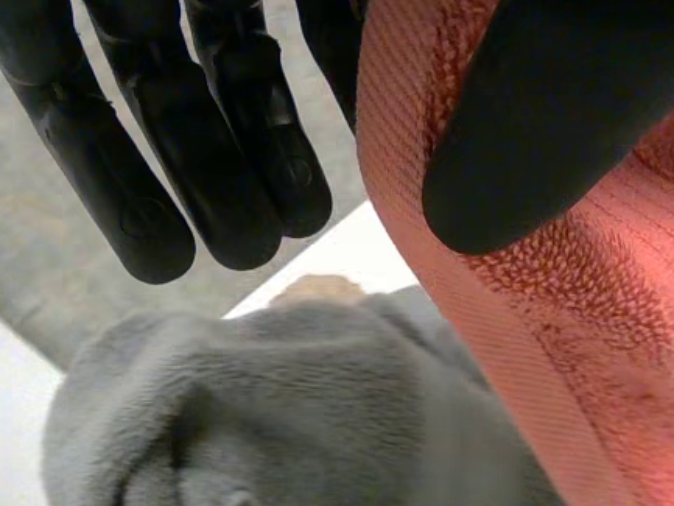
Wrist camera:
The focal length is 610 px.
- grey cloth (x, y): (327, 456)
